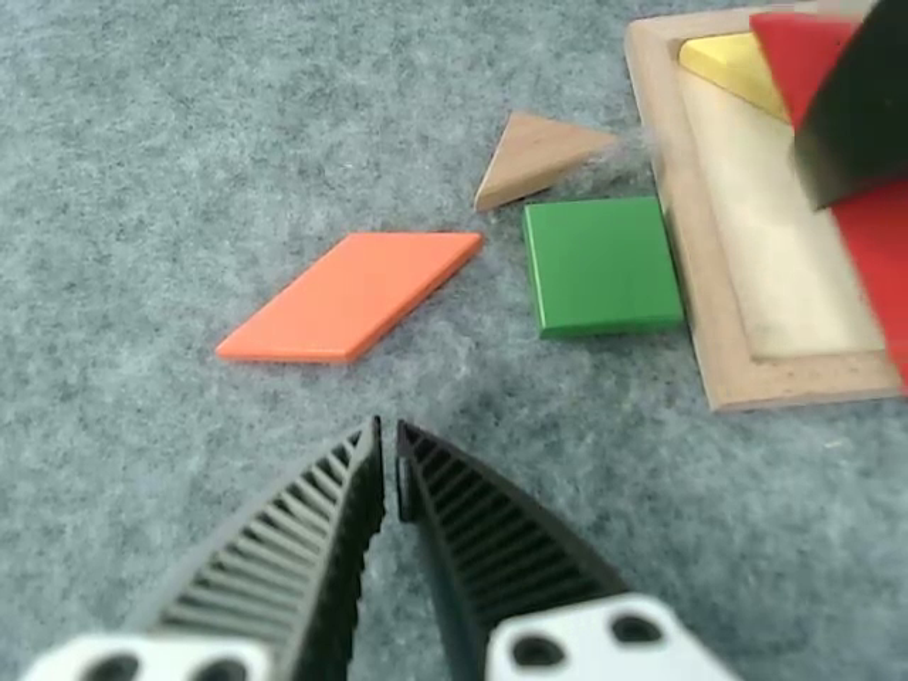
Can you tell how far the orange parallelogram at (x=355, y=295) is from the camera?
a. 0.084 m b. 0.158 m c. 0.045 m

b. 0.158 m

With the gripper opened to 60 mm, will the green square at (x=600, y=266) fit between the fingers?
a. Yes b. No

a. Yes

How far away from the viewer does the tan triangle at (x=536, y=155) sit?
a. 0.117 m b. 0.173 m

b. 0.173 m

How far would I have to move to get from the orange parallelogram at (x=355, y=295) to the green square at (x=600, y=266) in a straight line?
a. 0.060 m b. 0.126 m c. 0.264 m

a. 0.060 m

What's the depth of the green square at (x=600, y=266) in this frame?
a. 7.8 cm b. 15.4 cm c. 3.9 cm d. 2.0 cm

b. 15.4 cm

